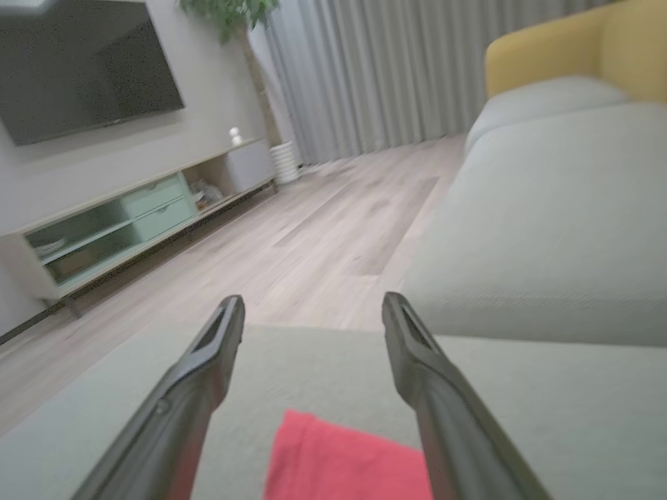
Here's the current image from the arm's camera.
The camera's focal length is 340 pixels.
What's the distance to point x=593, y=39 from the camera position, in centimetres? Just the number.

197.1

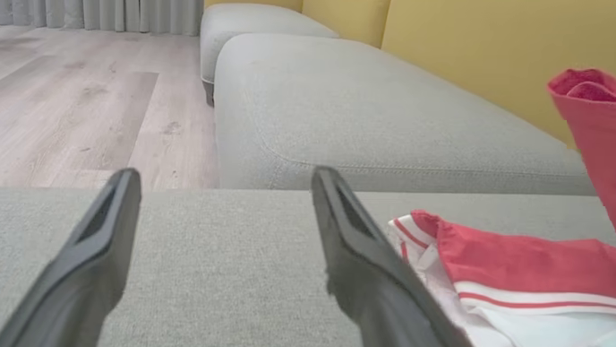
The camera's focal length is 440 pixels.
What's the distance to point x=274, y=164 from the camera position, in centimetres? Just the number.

62.6

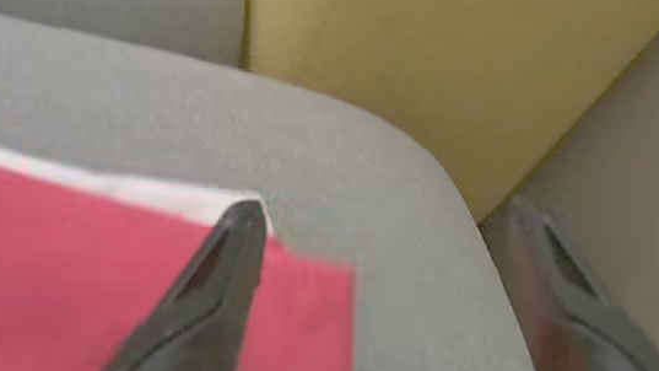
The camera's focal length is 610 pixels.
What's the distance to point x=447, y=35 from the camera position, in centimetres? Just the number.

44.1

